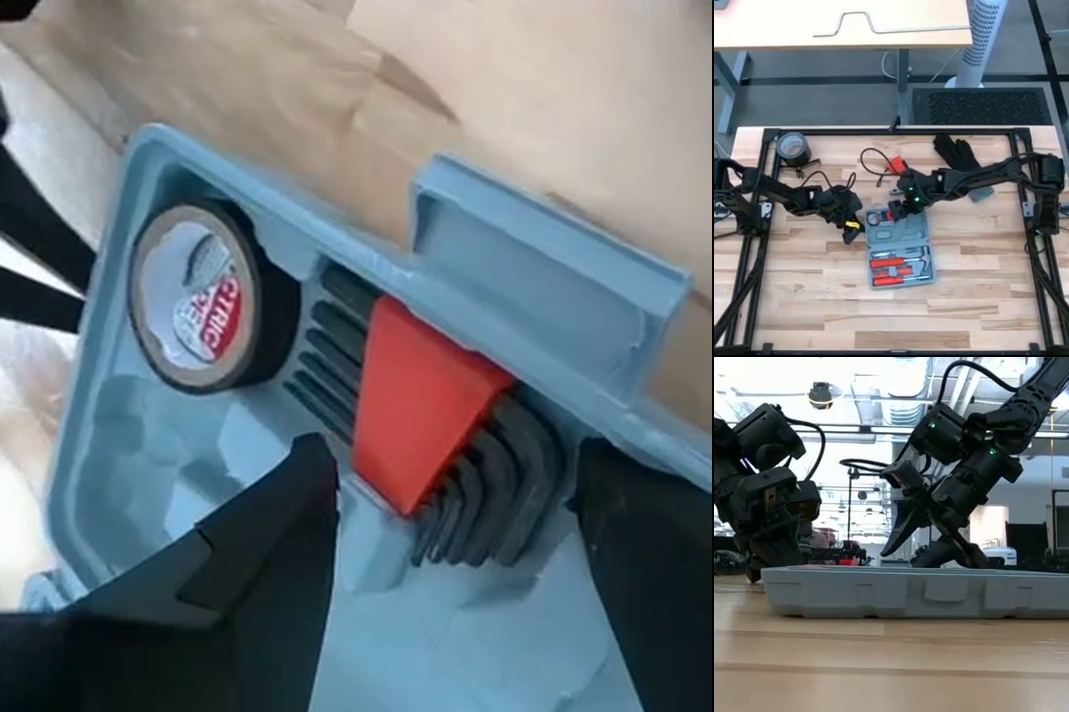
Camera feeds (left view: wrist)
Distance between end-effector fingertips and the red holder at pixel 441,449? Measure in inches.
0.3
